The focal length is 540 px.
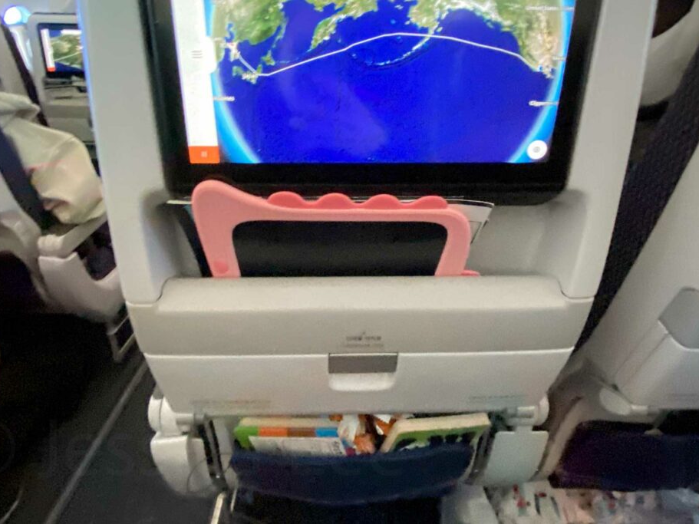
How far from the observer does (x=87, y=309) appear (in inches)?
66.8

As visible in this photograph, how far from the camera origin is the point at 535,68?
569mm

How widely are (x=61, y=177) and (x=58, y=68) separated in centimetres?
192

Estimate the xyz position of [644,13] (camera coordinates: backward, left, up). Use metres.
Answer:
(-0.52, -0.29, 0.24)

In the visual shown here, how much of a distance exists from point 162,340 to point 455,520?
0.68 meters

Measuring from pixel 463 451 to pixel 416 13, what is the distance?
584 mm

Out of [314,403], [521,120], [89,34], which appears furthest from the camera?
[314,403]

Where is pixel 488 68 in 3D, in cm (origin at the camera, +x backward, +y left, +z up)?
(-57, -15, 20)

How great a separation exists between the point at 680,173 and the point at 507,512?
683mm

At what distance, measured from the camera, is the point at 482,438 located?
0.86m

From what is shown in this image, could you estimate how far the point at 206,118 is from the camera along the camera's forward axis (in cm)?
57

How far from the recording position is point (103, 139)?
1.78 feet

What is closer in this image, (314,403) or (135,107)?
(135,107)

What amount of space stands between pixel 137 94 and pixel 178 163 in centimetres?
8

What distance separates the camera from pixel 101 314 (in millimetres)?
1753

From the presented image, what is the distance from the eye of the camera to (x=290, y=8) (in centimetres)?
53

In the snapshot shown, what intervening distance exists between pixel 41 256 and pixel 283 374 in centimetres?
116

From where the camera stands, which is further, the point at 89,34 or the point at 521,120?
the point at 521,120

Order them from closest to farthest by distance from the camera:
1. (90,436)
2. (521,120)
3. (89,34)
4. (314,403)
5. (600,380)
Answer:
1. (89,34)
2. (521,120)
3. (314,403)
4. (600,380)
5. (90,436)

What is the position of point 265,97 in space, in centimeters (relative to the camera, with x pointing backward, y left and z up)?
(-57, 9, 17)

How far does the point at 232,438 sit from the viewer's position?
88 cm

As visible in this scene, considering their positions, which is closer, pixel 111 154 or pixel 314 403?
pixel 111 154

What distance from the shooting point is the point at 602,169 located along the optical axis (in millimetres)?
589
